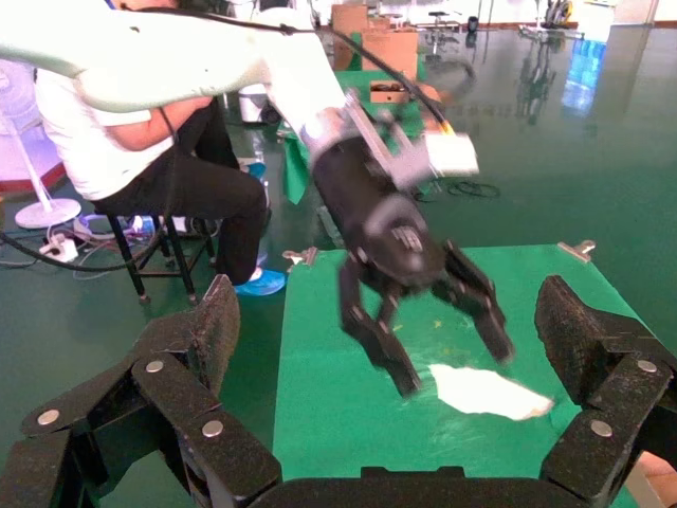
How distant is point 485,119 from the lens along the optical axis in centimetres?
343.3

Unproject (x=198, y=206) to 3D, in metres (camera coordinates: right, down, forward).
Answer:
(-0.374, -0.126, 1.250)

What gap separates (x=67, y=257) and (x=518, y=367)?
2.136 meters

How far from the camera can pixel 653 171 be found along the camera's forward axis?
267.8 centimetres

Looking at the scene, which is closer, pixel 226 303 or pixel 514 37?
pixel 226 303

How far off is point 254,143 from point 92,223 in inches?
42.63

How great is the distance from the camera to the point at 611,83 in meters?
3.993

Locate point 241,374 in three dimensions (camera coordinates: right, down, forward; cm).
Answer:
(-30.2, 37.6, 145.1)

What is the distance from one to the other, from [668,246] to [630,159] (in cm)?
98.9

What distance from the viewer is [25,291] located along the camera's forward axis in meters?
2.033

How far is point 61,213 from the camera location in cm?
243.5

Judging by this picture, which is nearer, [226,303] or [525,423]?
[226,303]

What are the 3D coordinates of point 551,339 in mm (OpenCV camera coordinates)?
(63, 25, 134)

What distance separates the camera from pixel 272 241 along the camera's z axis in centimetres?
210.9

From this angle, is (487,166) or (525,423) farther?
(487,166)

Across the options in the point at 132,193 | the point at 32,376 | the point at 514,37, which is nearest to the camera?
the point at 132,193

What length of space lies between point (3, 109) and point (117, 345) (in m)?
1.488

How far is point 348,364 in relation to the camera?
0.680 metres

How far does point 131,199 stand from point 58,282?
1.218 metres

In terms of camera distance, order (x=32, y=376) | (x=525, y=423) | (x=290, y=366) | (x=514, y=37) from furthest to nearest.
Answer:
(x=514, y=37), (x=32, y=376), (x=290, y=366), (x=525, y=423)

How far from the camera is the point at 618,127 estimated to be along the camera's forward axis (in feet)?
10.615

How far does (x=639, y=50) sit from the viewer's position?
184.02 inches

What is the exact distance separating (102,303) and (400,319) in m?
1.620
